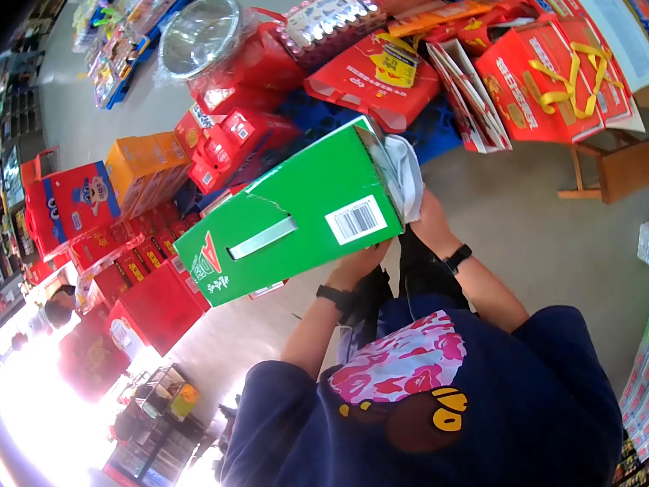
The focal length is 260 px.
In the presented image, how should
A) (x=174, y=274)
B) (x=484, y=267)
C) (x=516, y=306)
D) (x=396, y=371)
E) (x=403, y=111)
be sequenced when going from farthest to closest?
(x=174, y=274)
(x=403, y=111)
(x=484, y=267)
(x=516, y=306)
(x=396, y=371)

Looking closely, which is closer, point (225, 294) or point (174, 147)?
point (225, 294)

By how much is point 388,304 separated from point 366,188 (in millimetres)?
348

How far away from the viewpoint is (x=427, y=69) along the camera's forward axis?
2.444ft

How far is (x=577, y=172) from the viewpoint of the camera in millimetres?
689

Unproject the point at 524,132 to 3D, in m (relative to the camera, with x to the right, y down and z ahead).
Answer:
(0.572, -0.340, 0.548)

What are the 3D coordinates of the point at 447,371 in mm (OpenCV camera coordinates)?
(118, 123, 212)

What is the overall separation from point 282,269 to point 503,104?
782 millimetres

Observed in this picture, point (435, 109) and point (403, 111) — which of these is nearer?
point (403, 111)

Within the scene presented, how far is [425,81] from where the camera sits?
728 mm

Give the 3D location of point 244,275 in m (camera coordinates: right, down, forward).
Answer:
(-0.112, 0.043, 0.354)

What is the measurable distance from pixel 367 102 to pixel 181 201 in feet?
4.077

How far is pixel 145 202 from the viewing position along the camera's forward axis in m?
1.011

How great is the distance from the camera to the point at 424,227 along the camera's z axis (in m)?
0.428

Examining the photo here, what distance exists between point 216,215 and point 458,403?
0.346 m

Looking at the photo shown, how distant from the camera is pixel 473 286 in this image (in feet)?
1.260

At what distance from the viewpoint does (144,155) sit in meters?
0.831

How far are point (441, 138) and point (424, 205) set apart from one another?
25.89 inches

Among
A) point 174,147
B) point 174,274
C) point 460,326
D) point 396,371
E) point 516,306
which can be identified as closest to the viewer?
point 396,371

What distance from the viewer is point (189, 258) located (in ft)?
1.226

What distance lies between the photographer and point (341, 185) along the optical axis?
270 millimetres

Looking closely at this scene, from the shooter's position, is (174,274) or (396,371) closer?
(396,371)

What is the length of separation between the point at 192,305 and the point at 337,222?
611mm
